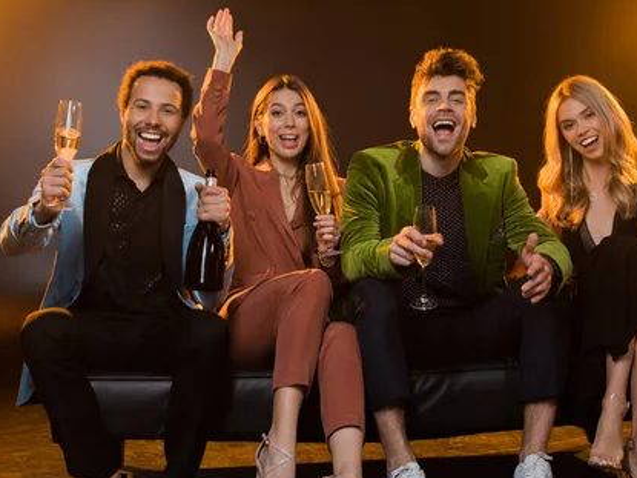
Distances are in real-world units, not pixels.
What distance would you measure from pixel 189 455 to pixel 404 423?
23.2 inches

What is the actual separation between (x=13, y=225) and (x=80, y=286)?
27 cm

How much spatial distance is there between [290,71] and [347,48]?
1.31 ft

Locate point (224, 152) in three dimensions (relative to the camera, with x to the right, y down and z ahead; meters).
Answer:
(-0.31, -0.29, 3.73)

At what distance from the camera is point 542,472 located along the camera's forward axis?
2945mm

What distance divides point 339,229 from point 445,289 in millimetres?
380

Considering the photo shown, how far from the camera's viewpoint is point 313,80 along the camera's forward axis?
719cm

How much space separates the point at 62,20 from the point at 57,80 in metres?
0.39

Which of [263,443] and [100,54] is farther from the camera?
[100,54]

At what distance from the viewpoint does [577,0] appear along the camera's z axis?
728cm

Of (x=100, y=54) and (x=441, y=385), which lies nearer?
(x=441, y=385)

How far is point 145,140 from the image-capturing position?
328cm

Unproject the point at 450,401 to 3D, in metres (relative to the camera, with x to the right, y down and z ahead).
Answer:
(0.38, 0.47, 3.18)

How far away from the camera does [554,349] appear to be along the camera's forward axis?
304cm

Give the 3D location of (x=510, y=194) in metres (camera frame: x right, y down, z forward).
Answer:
(0.60, -0.14, 3.46)

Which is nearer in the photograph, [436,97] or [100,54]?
[436,97]

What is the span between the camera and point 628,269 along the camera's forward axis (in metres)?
3.16

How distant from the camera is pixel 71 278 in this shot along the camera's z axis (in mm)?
3218

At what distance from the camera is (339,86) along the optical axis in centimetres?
718

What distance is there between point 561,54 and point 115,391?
4.99 metres

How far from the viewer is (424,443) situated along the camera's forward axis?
4147 millimetres
